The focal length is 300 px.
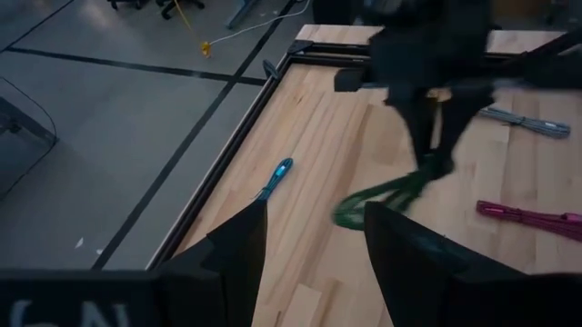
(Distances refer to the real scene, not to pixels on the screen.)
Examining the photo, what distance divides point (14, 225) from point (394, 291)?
264.4cm

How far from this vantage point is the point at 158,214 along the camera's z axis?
1704mm

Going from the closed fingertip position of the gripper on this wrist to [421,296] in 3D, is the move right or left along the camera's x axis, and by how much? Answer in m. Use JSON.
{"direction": "right", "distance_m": 0.020}

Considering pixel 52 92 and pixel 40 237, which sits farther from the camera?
pixel 52 92

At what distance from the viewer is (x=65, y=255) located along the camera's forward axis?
1693 mm

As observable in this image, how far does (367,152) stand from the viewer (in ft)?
1.996

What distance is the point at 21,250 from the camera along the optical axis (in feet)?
5.858

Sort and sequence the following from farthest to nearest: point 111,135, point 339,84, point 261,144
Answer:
point 111,135, point 261,144, point 339,84

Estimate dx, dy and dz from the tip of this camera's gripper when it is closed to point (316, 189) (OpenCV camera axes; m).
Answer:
(0.037, 0.027, 0.476)

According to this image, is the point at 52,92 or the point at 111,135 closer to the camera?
the point at 111,135

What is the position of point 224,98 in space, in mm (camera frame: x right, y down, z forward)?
(-513, -505, 2190)

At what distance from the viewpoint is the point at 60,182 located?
206.5 cm

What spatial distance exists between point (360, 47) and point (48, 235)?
2.118 meters

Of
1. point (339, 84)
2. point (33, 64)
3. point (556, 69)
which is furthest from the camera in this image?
point (33, 64)

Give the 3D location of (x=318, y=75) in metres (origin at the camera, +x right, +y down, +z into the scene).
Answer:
(0.068, -0.240, 0.779)

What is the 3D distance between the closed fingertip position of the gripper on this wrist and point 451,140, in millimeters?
192

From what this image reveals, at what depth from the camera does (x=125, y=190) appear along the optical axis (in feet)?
6.181

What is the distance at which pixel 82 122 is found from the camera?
2440 millimetres

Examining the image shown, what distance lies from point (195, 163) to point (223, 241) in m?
1.898

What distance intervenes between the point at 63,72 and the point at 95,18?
1073 mm

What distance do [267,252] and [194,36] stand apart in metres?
2.873

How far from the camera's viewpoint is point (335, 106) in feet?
2.305

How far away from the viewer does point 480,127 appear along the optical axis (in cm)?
58.0

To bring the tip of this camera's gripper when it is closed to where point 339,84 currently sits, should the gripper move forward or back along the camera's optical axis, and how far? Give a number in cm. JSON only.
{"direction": "forward", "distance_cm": 18.1}

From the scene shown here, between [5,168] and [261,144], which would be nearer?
[261,144]

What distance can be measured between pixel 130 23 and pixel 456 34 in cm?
402.9

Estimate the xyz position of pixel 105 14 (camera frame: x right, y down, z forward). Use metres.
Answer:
(-2.349, -1.892, 3.637)
